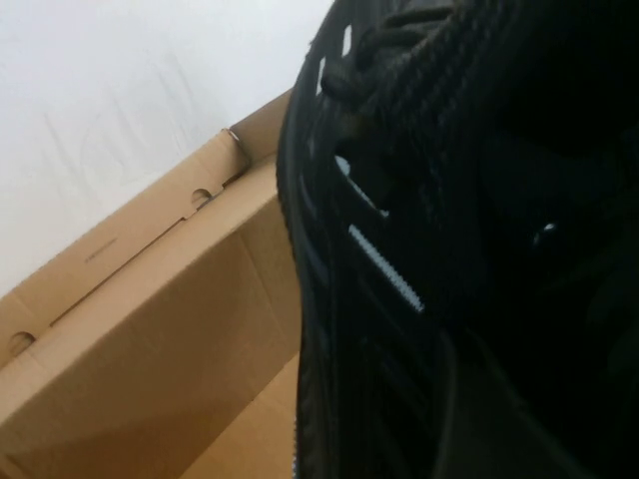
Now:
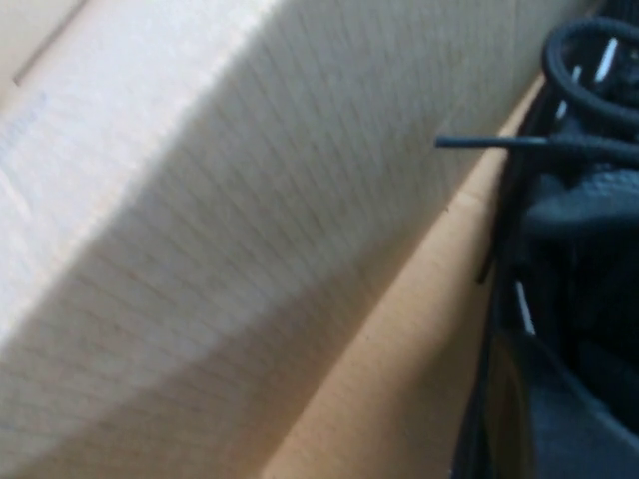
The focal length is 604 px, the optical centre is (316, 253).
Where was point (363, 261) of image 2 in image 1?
[188, 423]
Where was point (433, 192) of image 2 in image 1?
[234, 395]
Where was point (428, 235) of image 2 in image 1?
[236, 419]
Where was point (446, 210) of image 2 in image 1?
[248, 407]
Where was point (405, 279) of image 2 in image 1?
[220, 441]
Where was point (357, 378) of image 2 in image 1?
out of view
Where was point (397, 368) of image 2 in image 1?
out of view
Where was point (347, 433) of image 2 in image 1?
out of view
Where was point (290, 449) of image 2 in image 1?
out of view
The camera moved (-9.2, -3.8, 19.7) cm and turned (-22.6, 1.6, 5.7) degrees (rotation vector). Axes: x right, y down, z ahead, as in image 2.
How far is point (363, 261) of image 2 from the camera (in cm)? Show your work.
In image 1: (188, 423)
Lens distortion: small
With the camera's turn undone = (188, 423) rotated by (22.6, -1.6, -5.7) degrees = (180, 193)
Shift in x = 180 - 363 = -183 px
Pixels from centre = 180 - 316 = -136 px
Depth = (focal length · move right - pixels from centre · move ahead) / shift = (604 · (-9.2) - (-136) · 19.7) / (-183) = (-5556.8 - (-2679.2)) / (-183) = -2877.6 / (-183) = 15.7 cm
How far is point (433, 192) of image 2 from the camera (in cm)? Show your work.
In image 1: (234, 395)
Lens distortion: small
With the camera's turn undone = (234, 395) rotated by (22.6, -1.6, -5.7) degrees = (220, 162)
Shift in x = 220 - 433 = -213 px
Pixels from centre = 220 - 316 = -96 px
Depth = (focal length · move right - pixels from centre · move ahead) / shift = (604 · (-9.2) - (-96) · 19.7) / (-213) = (-5556.8 - (-1891.2)) / (-213) = -3665.6 / (-213) = 17.2 cm
